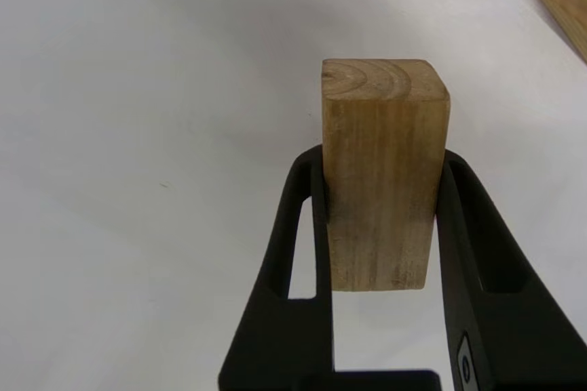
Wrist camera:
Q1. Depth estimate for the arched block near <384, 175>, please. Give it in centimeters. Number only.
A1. 10.7

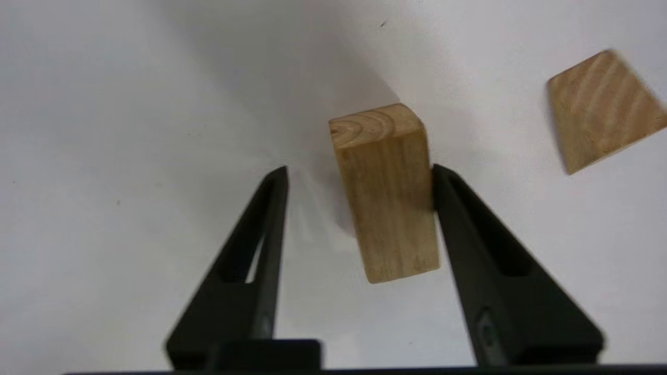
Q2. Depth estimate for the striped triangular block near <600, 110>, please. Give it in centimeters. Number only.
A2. 12.2

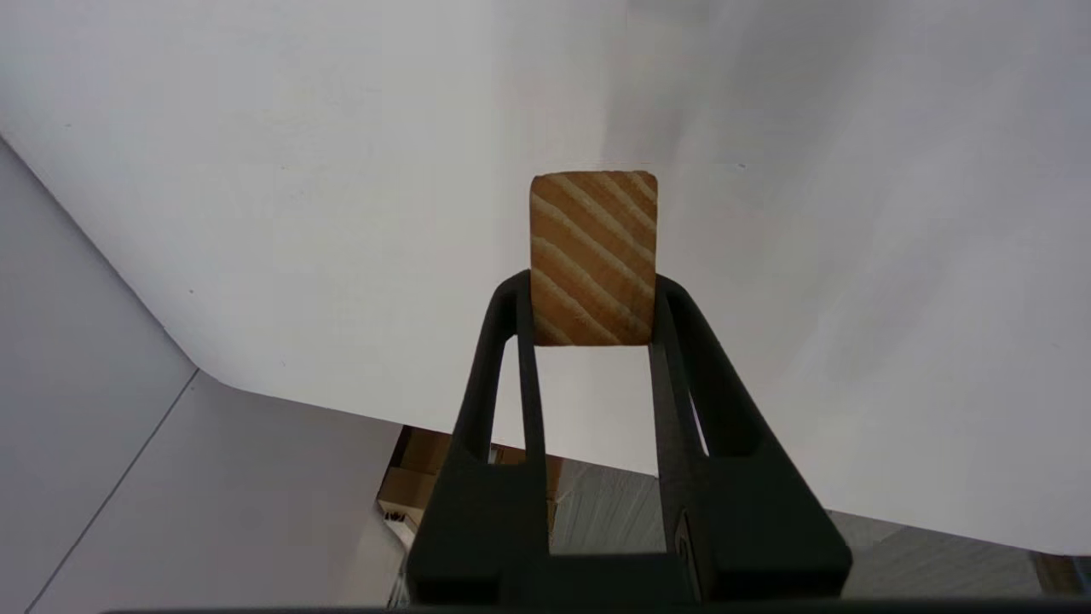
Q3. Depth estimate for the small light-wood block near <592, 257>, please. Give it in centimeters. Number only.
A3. 10.9

